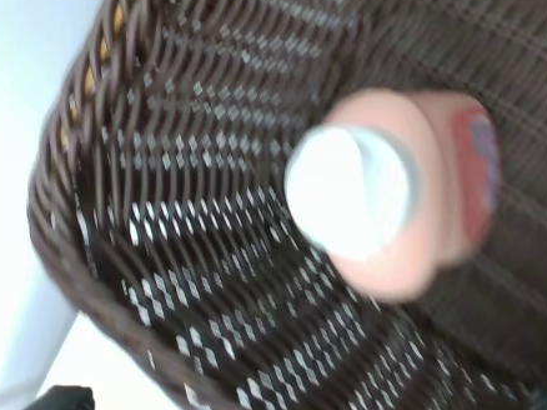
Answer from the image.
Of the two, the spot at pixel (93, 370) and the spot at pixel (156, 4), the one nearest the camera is the spot at pixel (156, 4).
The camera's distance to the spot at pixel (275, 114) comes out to 274 millimetres.
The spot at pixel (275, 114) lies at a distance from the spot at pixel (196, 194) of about 41 millimetres.
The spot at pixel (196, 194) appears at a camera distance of 265 millimetres.
